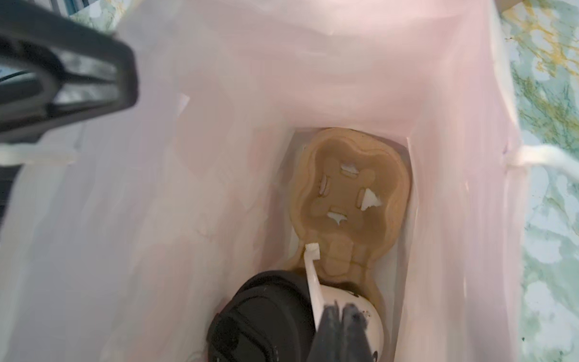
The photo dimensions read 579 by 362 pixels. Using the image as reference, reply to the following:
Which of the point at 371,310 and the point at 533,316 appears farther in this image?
the point at 533,316

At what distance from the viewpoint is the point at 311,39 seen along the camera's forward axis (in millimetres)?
138

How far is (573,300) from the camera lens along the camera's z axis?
0.28m

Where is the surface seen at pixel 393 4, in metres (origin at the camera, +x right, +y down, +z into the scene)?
(0.038, -0.060, 0.106)

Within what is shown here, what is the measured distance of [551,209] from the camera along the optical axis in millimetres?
291

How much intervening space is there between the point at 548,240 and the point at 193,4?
35.5 cm

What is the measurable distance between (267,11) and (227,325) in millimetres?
175

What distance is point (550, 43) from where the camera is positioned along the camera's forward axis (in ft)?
1.00

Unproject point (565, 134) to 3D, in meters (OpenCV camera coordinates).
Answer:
(0.288, -0.045, 0.294)

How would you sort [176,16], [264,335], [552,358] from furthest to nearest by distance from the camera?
[552,358] > [264,335] > [176,16]

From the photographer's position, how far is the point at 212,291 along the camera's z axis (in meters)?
0.21

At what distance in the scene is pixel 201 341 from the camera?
0.21m

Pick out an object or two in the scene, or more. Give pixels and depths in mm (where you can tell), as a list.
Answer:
- handle [313,274]
- coffee [256,350]: 207 mm

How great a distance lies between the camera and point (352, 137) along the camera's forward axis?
282 millimetres

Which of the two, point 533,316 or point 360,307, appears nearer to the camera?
point 360,307

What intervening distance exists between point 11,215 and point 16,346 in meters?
0.03

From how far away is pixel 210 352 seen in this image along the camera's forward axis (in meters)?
0.22

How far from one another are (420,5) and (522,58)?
307 millimetres
